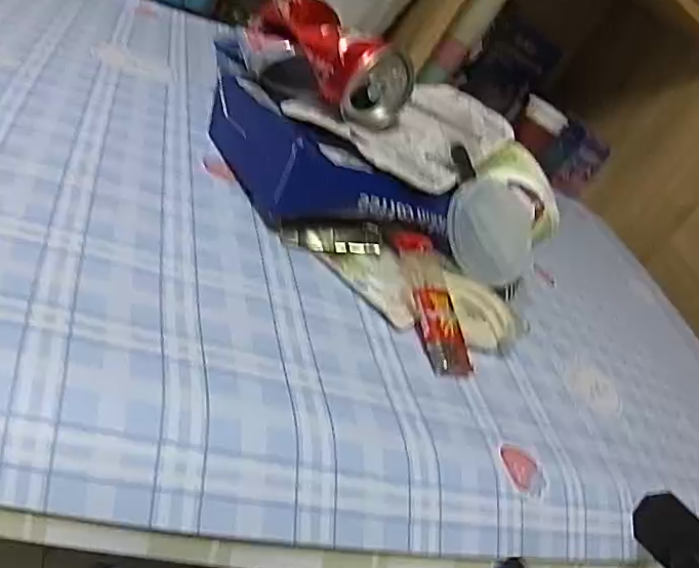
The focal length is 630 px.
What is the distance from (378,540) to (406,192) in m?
0.19

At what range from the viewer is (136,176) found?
30.9 centimetres

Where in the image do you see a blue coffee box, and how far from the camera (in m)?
[297,162], 0.311 m

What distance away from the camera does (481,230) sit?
361mm

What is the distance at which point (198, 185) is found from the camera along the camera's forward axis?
0.33m

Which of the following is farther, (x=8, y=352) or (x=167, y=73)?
(x=167, y=73)

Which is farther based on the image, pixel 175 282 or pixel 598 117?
pixel 598 117

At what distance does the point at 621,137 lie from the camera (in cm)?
95.6

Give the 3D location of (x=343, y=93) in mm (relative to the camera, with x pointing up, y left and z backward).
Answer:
(109, 2, -349)

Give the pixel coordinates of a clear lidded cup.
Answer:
(497, 224)

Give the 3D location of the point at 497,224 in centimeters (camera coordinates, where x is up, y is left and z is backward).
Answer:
(3.7, -8.8, -37.0)

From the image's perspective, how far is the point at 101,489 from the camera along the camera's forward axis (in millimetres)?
179

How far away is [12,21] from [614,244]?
0.77 meters

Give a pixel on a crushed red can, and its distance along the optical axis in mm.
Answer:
(343,54), 339 mm

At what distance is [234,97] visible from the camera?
35.1cm

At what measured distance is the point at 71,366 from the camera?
193 millimetres

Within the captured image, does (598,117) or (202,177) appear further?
(598,117)

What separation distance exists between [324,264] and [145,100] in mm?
171

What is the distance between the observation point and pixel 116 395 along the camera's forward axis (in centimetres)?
19.5

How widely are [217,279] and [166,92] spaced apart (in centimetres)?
20.4

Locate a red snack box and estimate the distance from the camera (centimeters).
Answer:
[441, 331], 31.6 centimeters
